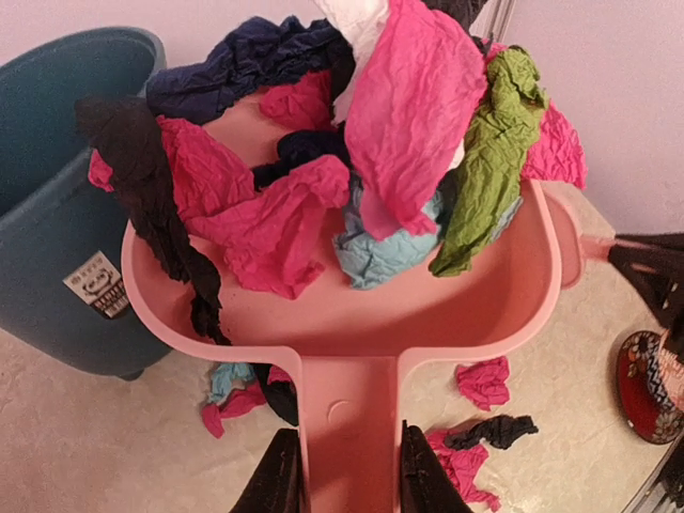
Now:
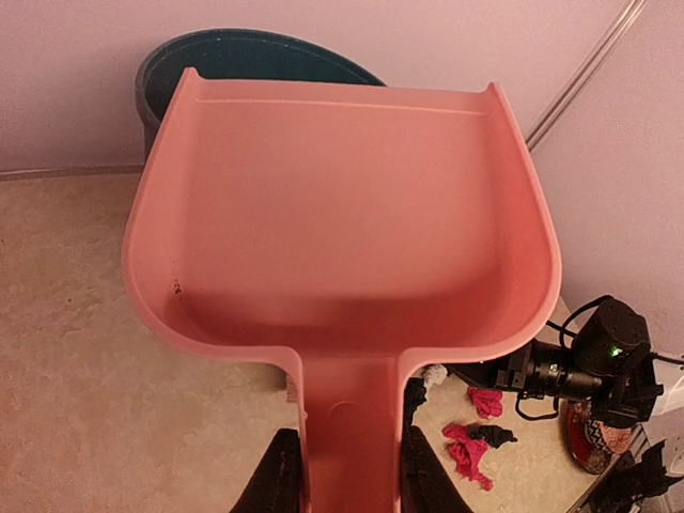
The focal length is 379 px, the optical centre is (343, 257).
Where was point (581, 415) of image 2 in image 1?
[640, 361]
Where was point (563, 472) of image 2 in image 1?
[620, 451]
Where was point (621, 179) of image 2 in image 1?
[618, 30]
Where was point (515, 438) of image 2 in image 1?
[536, 427]
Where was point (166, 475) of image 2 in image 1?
out of view
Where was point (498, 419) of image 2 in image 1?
[506, 406]
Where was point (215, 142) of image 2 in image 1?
out of view
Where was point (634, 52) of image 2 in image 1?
out of view
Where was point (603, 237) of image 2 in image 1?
[621, 112]
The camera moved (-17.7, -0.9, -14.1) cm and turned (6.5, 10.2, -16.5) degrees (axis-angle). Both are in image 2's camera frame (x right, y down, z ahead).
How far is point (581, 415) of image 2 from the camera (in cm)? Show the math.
In image 1: (640, 361)
Lens distortion: too large to triangulate
Estimated depth ≈ 56.0 cm
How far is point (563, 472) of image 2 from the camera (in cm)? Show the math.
In image 1: (620, 451)
Lens distortion: too large to triangulate
Estimated depth ≈ 47.9 cm
